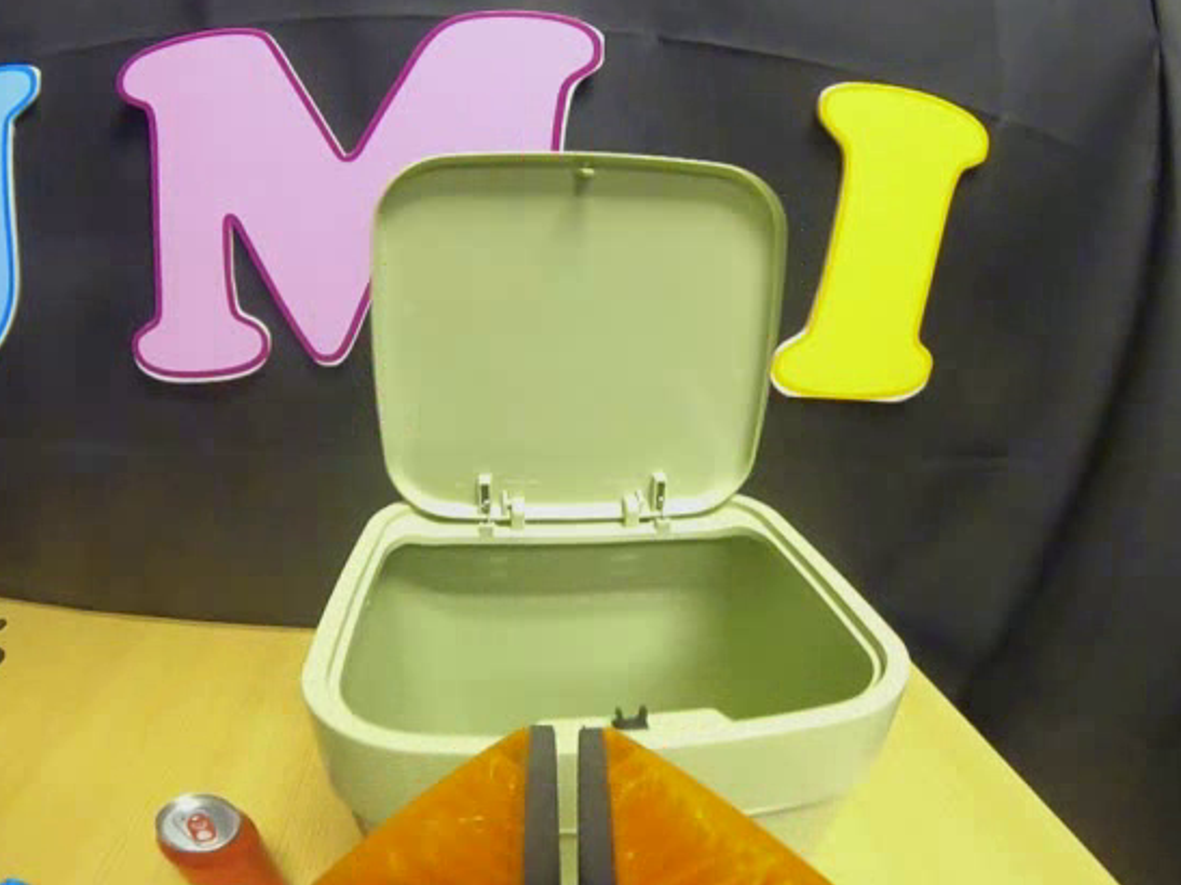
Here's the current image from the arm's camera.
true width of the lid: 0.189 meters
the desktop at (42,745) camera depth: 0.421 meters
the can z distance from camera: 0.271 meters
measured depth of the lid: 0.311 meters
